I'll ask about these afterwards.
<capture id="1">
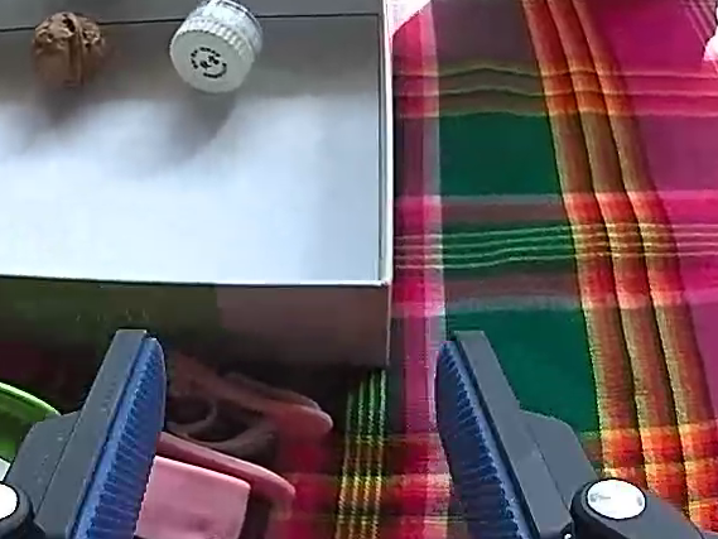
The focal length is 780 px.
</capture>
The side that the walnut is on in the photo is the left.
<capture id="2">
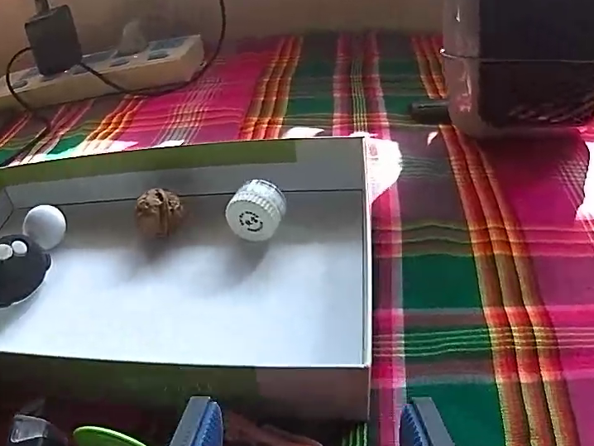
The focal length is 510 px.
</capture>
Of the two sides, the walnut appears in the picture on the left.
